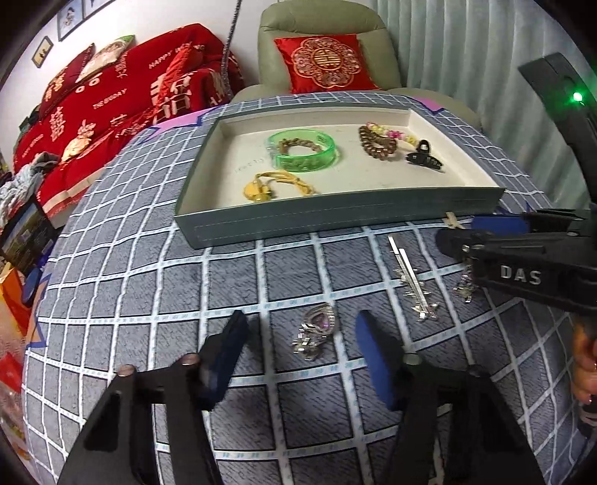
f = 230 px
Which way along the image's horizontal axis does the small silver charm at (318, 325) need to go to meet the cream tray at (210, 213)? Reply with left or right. Left.
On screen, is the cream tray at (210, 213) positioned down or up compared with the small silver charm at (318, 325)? Up.
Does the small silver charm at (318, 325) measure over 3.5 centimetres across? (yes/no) No.
